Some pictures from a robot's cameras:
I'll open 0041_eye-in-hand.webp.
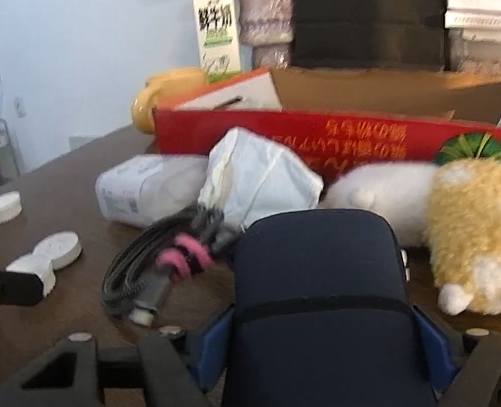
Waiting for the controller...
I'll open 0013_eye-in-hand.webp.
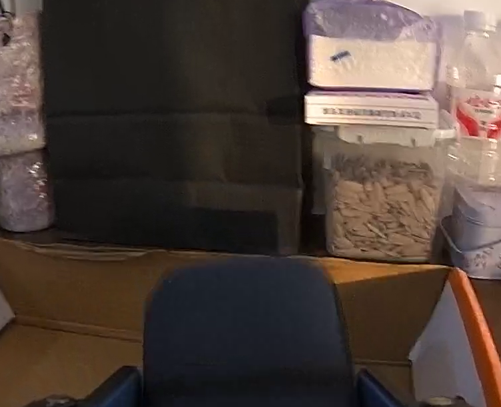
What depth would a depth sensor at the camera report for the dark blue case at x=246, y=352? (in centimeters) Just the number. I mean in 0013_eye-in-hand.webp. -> 12.3
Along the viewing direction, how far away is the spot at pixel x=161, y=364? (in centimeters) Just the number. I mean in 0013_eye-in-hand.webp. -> 12.2
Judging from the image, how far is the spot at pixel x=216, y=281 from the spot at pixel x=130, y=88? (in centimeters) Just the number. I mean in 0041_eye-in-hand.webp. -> 101.0
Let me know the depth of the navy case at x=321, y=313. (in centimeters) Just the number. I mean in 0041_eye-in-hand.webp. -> 11.6
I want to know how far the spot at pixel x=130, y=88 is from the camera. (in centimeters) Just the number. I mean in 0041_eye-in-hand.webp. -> 112.7
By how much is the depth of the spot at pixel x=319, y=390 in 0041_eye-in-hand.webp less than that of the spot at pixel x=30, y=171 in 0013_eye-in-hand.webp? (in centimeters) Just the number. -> 40.3
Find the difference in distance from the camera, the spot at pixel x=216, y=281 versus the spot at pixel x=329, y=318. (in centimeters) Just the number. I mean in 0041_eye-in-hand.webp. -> 13.3
